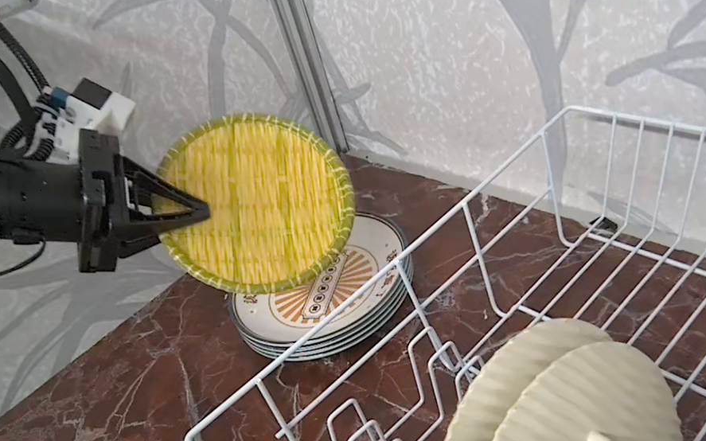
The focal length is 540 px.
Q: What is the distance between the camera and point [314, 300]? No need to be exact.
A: 0.57m
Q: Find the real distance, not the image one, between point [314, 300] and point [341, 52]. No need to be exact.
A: 0.39m
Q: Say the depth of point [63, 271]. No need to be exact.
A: 0.71m
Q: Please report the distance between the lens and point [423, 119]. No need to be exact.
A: 0.76m
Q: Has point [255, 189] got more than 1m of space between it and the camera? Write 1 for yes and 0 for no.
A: 0
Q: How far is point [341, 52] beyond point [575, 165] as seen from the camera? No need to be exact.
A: 0.21m
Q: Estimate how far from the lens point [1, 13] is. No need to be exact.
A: 0.54m
